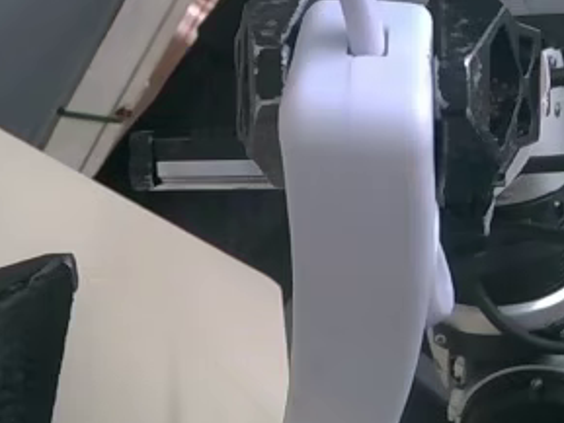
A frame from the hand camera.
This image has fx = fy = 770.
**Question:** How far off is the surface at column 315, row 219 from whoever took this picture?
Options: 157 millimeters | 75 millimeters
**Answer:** 75 millimeters

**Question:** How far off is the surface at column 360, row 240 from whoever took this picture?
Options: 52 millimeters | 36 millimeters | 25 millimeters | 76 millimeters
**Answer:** 76 millimeters

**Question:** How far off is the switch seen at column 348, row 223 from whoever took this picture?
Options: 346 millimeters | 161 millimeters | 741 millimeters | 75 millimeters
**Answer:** 75 millimeters

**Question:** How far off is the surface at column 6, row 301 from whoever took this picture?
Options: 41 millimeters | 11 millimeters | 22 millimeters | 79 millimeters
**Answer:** 79 millimeters

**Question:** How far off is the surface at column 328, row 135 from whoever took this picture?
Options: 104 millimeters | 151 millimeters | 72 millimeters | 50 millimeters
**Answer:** 72 millimeters

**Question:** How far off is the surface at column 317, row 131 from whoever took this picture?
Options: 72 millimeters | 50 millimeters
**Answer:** 72 millimeters

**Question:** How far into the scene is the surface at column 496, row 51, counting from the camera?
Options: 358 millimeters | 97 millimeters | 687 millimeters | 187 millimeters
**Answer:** 97 millimeters

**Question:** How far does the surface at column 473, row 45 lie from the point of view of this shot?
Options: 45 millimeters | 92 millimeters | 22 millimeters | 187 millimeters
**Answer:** 92 millimeters

